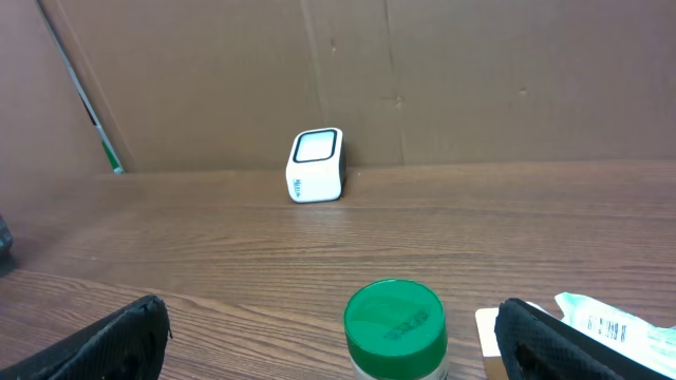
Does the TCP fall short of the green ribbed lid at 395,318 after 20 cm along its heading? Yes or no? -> No.
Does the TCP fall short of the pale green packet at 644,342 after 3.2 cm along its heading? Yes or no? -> Yes.
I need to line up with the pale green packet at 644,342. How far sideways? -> 18.7 cm right.
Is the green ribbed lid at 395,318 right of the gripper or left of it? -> Easy: right.
